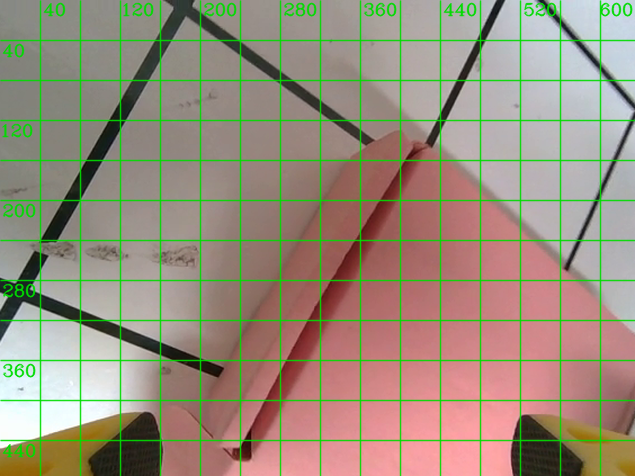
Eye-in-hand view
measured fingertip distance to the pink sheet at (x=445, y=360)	2.3 inches.
